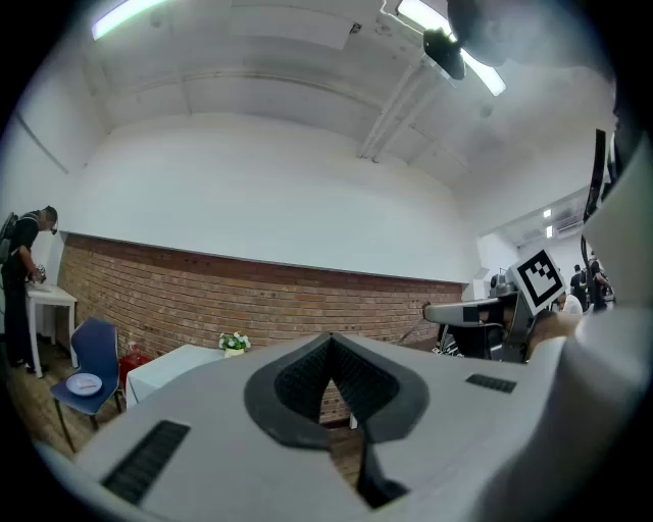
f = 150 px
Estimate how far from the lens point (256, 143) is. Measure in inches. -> 46.0
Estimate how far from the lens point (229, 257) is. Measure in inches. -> 37.0
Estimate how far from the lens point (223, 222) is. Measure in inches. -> 37.4
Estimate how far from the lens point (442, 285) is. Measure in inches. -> 64.7
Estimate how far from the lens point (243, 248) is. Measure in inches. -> 37.8
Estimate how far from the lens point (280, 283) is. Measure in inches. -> 43.8
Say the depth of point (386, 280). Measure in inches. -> 55.0
